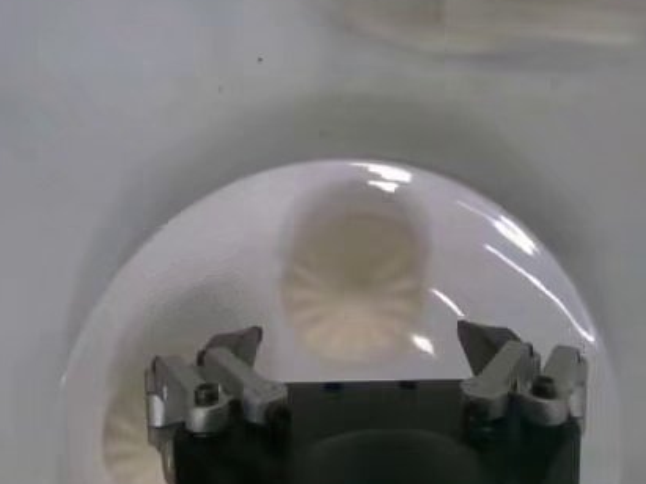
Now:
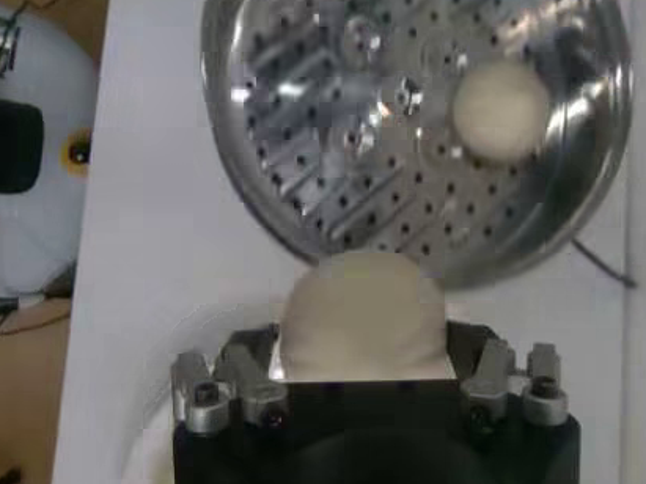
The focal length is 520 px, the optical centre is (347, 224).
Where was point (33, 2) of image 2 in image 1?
out of view
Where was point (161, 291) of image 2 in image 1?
[124, 91]
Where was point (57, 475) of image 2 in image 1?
out of view
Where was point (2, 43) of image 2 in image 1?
out of view
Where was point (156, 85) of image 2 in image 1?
out of view
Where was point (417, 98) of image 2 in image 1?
out of view
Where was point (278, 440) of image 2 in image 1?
on the gripper
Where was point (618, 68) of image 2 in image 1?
out of view
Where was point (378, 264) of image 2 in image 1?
moved
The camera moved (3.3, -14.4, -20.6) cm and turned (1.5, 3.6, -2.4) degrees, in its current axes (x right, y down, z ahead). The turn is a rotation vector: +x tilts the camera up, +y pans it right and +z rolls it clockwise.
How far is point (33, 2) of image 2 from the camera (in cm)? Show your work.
In image 1: out of view, so can't triangulate
Depth by eye ~ 122.5 cm
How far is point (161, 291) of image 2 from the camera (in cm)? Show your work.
In image 1: (124, 91)
Lens distortion: small
Without the rotation = (124, 91) rotated by (-1.5, -3.6, 2.4) degrees = (92, 92)
Parallax in y = 92 - 291 = -199 px
Pixels from centre = 92 - 224 = -132 px
Depth = (focal length * move down - pixels from centre * move ahead) / parallax = (520 * (-14.4) - (-132) * (-20.6)) / (-199) = (-7488 - 2719.2) / (-199) = -10207.2 / (-199) = 51.3 cm
